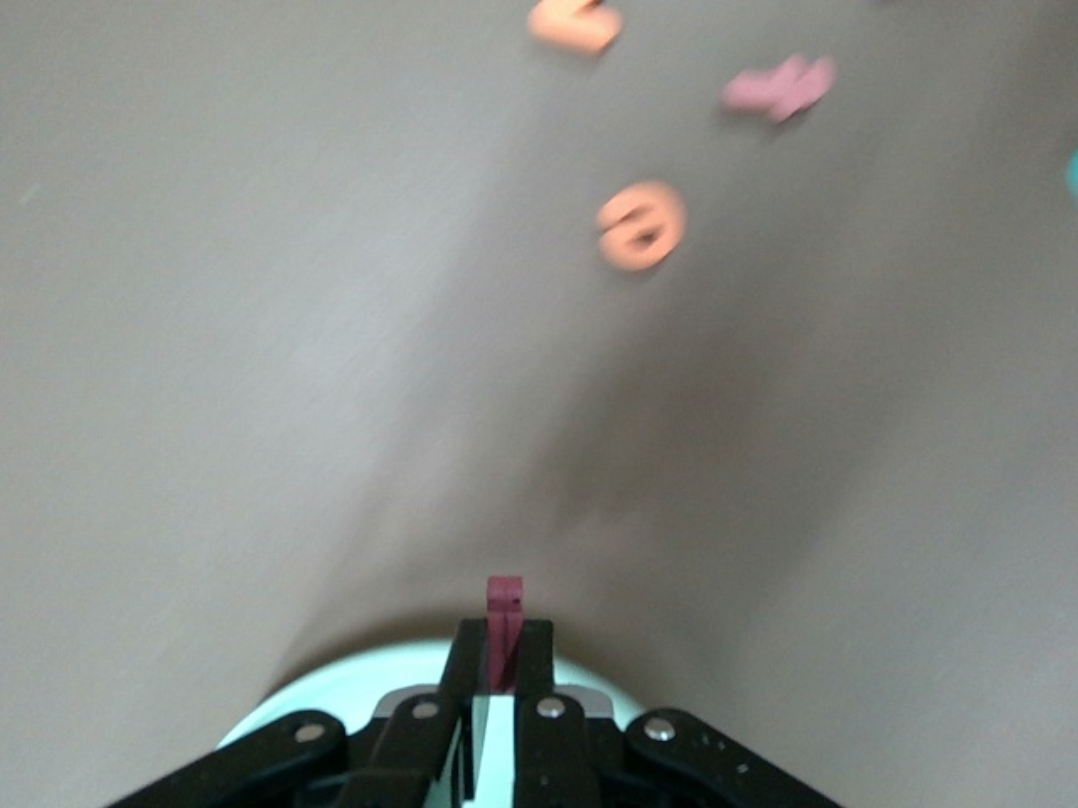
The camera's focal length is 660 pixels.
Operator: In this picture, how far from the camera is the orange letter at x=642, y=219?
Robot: ~218 mm
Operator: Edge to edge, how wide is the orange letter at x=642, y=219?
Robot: ~32 mm
